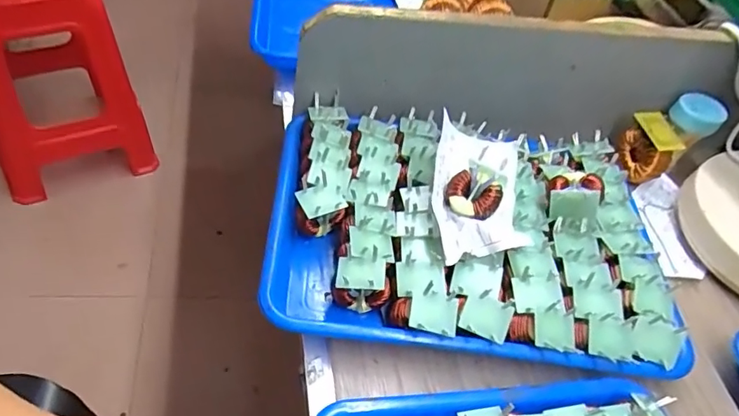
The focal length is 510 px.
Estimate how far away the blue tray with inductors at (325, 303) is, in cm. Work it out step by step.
Opposite edges: (258, 287), (691, 342)
True size ≈ 36.7 cm
Size in the image = √((691 - 258)² + (342 - 287)²) = 436 px
Distance from the camera = focal length × true size / size in the image = 510 × 36.7 / 436 = 42.9 cm
